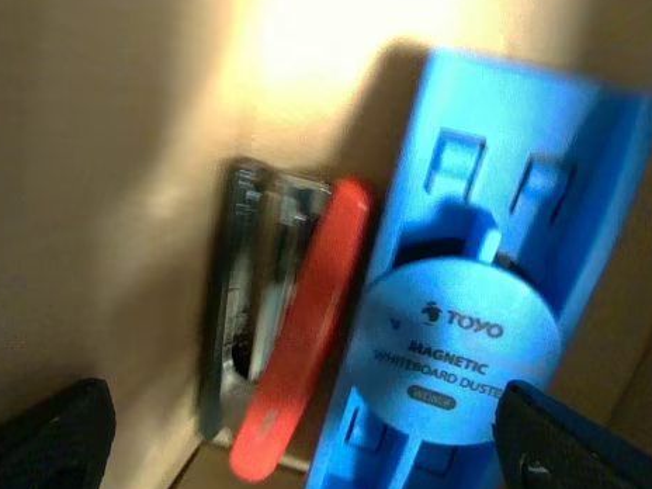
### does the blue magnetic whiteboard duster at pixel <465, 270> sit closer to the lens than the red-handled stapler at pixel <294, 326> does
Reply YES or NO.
YES.

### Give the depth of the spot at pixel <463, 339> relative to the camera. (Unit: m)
0.105 m.

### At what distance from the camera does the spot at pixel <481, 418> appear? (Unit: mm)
109 mm.

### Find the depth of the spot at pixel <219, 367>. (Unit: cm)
14.9 cm.

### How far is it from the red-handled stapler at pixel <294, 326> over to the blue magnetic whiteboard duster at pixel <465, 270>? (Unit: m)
0.053 m.

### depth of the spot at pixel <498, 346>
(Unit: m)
0.104 m.

